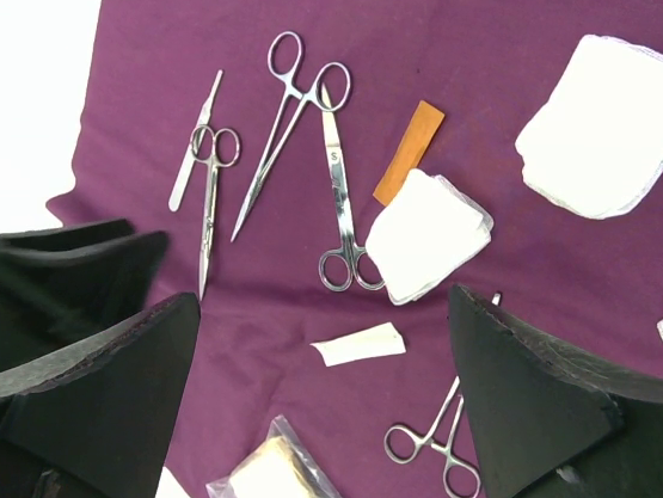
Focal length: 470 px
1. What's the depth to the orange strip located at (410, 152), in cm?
27.3 centimetres from the camera.
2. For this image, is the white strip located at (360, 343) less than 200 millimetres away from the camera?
No
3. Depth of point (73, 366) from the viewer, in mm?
Maybe 88 millimetres.
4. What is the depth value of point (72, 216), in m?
Approximately 0.459 metres.
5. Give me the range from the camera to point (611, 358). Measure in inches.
Roughly 9.5 inches from the viewpoint.
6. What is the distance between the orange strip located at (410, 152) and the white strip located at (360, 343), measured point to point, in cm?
That's roughly 13.0 centimetres.
